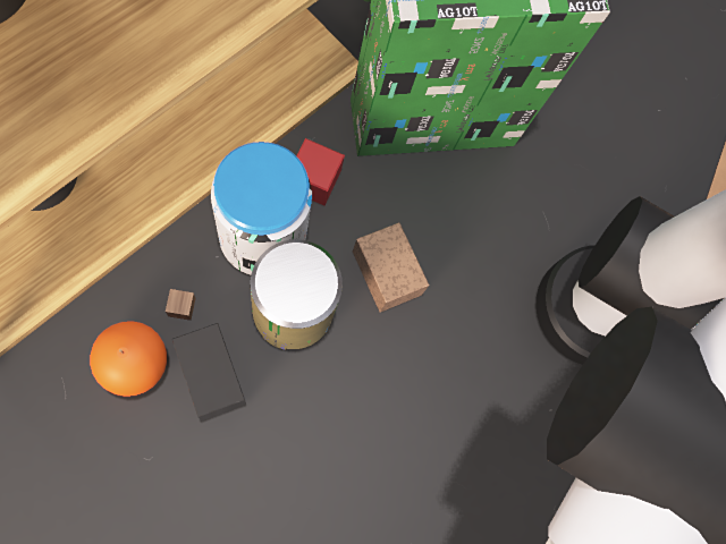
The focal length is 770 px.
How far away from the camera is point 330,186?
0.72 metres

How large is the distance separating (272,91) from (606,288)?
1.232 ft

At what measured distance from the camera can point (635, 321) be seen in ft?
1.19

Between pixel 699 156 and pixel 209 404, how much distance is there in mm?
555

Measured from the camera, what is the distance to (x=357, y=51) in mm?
799

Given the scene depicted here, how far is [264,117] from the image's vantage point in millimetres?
756

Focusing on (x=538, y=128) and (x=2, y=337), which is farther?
(x=538, y=128)

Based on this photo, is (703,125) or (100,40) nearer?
(100,40)

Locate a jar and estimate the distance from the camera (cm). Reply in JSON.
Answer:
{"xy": [259, 201], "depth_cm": 60.2}

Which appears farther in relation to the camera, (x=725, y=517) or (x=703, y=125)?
(x=703, y=125)

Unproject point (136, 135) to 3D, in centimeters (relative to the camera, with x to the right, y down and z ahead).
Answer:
(-22.0, -13.3, 73.5)

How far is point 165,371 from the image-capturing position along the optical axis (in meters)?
0.69

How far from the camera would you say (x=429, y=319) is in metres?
0.73

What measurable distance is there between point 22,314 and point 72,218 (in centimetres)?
10.0

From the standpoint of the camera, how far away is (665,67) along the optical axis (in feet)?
2.74

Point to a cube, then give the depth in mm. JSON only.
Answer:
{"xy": [180, 304], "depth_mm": 684}

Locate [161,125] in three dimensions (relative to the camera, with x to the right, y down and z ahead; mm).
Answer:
(-197, -144, 741)

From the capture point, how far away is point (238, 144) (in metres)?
0.74

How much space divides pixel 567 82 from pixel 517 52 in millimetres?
229

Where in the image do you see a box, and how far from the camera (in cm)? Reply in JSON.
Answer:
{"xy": [389, 266], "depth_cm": 69.7}
